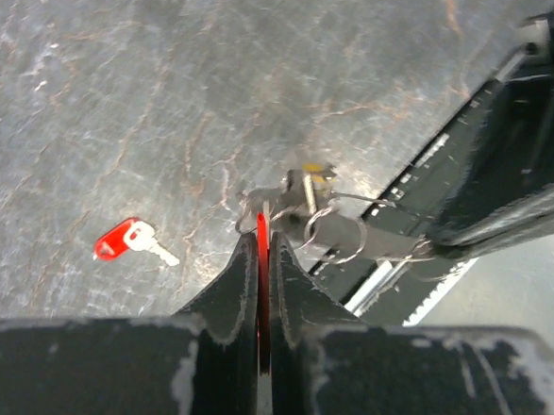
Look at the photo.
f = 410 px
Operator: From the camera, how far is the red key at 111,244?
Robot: 0.357 m
